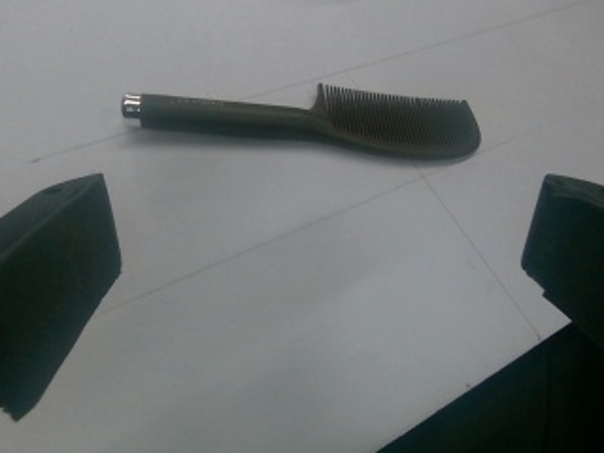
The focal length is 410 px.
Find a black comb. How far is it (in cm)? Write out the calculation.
Location: (399, 127)
Endpoints: (124, 95), (481, 134)
Size in the image = sqrt((481 - 124)^2 + (134 - 95)^2) = 359 px
Physical size ≈ 21.8 cm
Distance = focal length * physical size / size in the image = 410 * 21.8 / 359 = 24.9 cm
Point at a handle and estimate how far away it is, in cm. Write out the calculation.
Location: (165, 112)
Endpoints: (219, 134), (221, 100)
Size in the image = sqrt((221 - 219)^2 + (134 - 100)^2) = 34 px
Physical size ≈ 1.9 cm
Distance = focal length * physical size / size in the image = 410 * 1.9 / 34 = 22.9 cm
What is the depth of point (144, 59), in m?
0.257
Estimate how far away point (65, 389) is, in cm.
16.9
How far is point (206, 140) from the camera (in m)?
0.236
